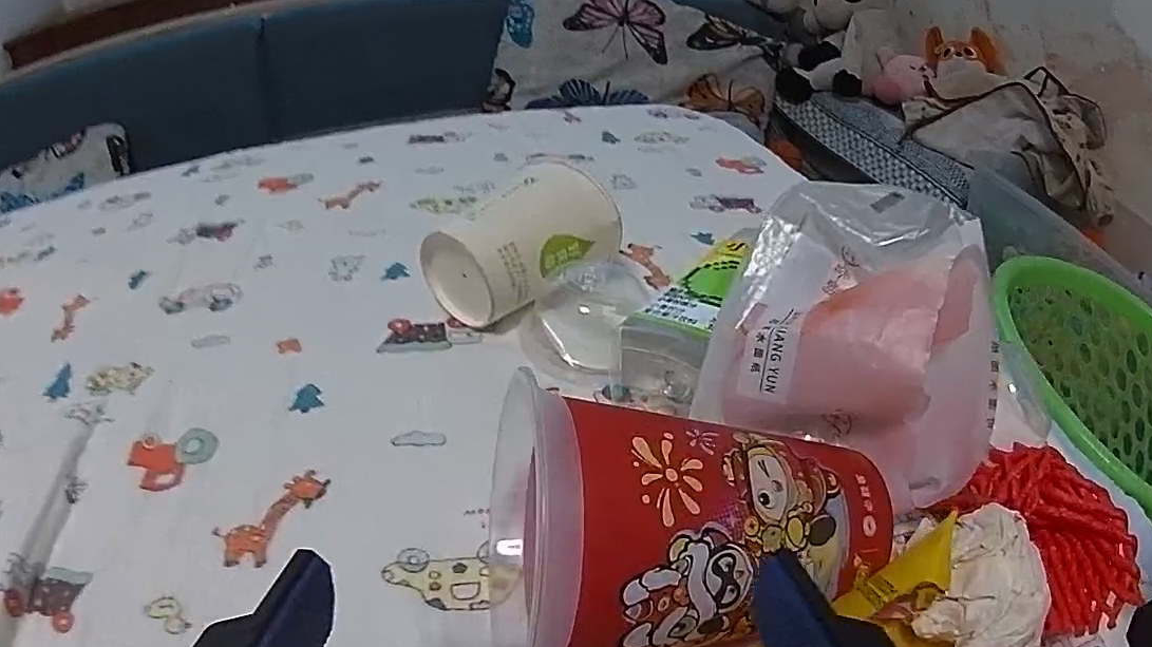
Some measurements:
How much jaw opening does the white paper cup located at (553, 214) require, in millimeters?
51 mm
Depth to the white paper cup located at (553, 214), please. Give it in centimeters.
30.9 cm
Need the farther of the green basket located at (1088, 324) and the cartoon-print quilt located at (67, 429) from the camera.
The green basket
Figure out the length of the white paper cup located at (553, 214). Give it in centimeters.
10.2 cm
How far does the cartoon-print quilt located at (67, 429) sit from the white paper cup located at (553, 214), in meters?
0.269 m
